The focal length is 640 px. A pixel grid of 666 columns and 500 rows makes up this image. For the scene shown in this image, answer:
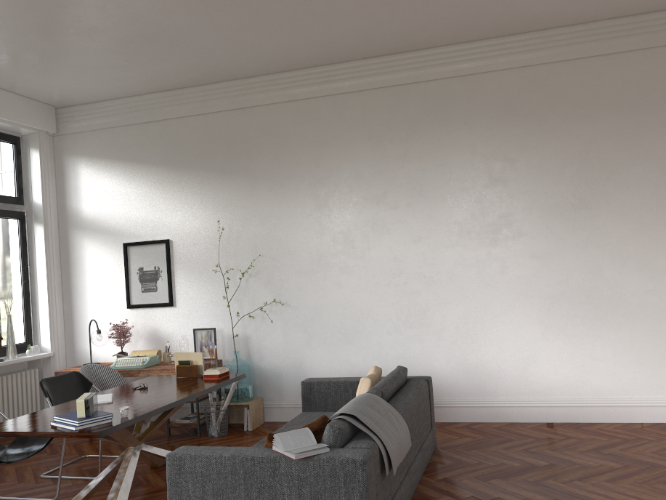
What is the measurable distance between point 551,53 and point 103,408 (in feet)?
17.6

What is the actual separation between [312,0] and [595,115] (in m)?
3.05

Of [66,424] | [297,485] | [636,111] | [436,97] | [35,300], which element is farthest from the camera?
[35,300]

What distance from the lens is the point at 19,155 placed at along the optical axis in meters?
8.09

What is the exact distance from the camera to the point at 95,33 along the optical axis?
596cm

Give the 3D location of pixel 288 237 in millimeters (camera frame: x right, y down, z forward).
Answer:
(-508, -145, 7383)

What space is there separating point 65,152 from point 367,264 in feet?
13.9

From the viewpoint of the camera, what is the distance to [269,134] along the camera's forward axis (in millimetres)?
7472

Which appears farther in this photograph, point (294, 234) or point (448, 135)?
point (294, 234)

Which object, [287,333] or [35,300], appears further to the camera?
[35,300]

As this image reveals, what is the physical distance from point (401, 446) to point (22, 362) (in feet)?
18.1

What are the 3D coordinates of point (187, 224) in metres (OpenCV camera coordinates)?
(-1.75, -0.31, 7.76)

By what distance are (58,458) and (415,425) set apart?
12.2ft

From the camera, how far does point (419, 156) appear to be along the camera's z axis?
274 inches

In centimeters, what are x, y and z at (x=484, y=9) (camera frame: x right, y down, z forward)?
(140, -222, 600)

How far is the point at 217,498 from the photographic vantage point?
3.72 meters

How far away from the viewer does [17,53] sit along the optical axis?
20.7 feet

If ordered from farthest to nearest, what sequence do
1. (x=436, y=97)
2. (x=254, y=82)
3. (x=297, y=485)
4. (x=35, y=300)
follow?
1. (x=35, y=300)
2. (x=254, y=82)
3. (x=436, y=97)
4. (x=297, y=485)

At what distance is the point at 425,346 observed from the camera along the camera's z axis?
6.92m

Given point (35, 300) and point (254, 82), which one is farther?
point (35, 300)

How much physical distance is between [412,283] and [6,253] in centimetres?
488

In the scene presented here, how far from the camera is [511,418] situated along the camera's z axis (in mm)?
6635

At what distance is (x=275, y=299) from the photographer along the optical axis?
7.29 m
